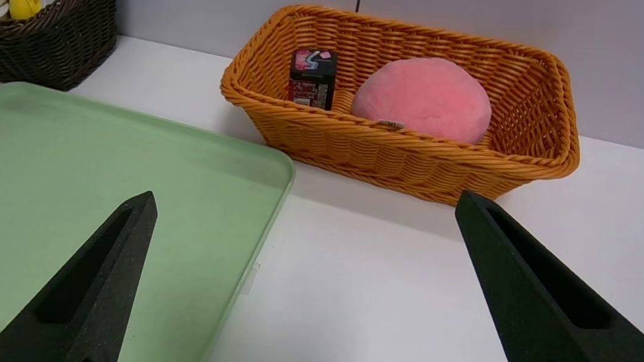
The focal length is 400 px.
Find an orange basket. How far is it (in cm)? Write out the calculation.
Pixel: (395, 155)
Edges: (223, 75), (579, 141)
Apparent size = sqrt((579 - 223)^2 + (141 - 75)^2) = 362 px
Actual size ≈ 28.9 cm
Distance from the camera = focal length * actual size / apparent size = 400 * 28.9 / 362 = 31.9 cm
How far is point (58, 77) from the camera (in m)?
0.46
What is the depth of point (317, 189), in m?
0.38
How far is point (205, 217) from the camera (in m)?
0.35
